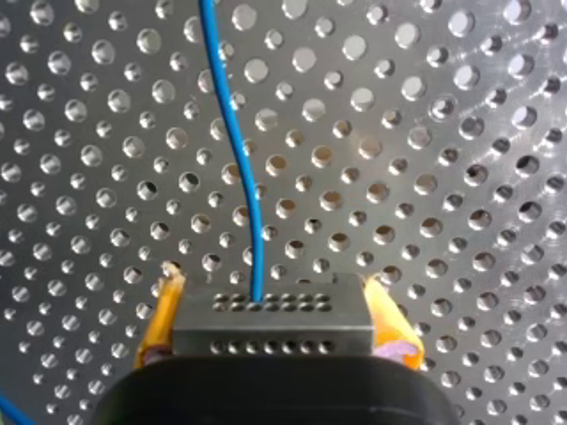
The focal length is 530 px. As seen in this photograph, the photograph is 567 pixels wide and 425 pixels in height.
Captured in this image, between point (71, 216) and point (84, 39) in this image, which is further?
point (71, 216)

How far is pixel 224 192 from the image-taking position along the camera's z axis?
0.774ft

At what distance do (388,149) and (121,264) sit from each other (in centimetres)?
13.5

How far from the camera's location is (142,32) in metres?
0.214

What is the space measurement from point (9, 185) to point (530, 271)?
0.238 m

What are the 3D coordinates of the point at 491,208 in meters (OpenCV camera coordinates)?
(0.088, -0.002, 0.231)

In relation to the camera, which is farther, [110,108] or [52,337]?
[52,337]

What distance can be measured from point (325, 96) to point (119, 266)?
0.125m

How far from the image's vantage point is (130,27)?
0.705ft

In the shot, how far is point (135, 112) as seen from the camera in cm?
22.6

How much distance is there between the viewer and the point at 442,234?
0.236 m

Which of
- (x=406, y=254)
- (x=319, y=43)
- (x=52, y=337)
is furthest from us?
(x=52, y=337)

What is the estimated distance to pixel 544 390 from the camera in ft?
0.852

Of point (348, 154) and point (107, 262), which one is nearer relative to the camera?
point (348, 154)

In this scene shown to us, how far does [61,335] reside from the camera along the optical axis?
26.9cm

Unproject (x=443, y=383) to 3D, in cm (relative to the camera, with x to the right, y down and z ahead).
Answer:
(7.8, 8.4, 26.3)

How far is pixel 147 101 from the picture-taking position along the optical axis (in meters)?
0.225

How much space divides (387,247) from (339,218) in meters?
0.025

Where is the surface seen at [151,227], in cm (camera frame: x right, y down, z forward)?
(-6.1, 0.7, 24.5)

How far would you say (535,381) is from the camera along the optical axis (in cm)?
25.8

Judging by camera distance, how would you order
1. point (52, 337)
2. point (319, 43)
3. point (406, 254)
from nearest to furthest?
point (319, 43) → point (406, 254) → point (52, 337)

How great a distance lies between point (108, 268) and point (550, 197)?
0.199 metres

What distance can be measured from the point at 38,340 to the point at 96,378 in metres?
0.036
